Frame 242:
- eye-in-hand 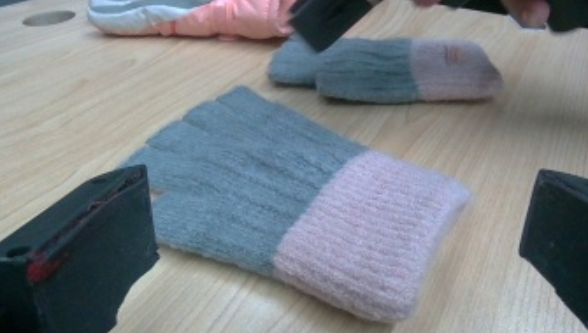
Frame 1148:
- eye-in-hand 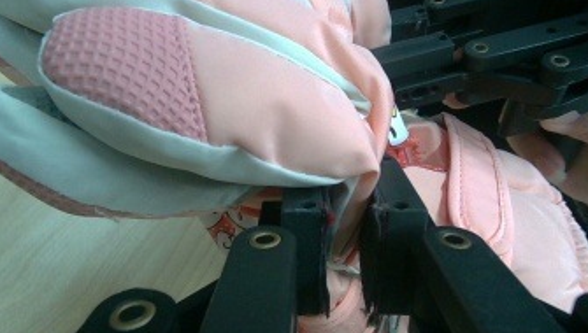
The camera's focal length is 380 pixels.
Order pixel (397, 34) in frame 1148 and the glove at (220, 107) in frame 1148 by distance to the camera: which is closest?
The glove at (220, 107) in frame 1148

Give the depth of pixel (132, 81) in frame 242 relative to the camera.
0.284 meters

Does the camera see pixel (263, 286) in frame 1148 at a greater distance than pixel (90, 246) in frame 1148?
No

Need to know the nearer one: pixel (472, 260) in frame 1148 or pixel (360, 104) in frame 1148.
Pixel (472, 260) in frame 1148

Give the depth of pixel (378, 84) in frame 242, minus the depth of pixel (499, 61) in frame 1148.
0.135 meters

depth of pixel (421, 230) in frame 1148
0.073 meters

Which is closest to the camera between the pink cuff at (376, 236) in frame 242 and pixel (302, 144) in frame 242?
The pink cuff at (376, 236) in frame 242

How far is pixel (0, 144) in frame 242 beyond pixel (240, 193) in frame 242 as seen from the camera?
0.053 meters

